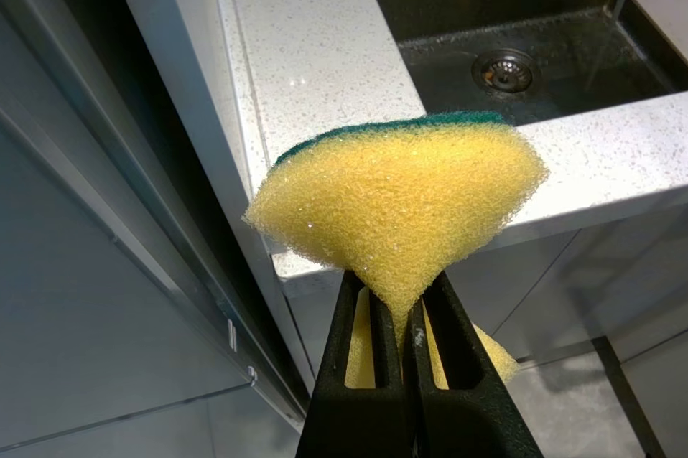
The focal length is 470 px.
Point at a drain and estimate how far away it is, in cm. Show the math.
Location: (504, 70)
Opposite edges: (472, 71), (536, 71)
Size in the image = 536 − 472 = 64 px
Actual size ≈ 10.5 cm
Distance from the camera = focal length × actual size / size in the image = 470 × 10.5 / 64 = 77.1 cm
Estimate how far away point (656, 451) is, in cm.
100.8
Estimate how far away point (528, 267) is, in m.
0.54
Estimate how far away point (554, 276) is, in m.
0.58
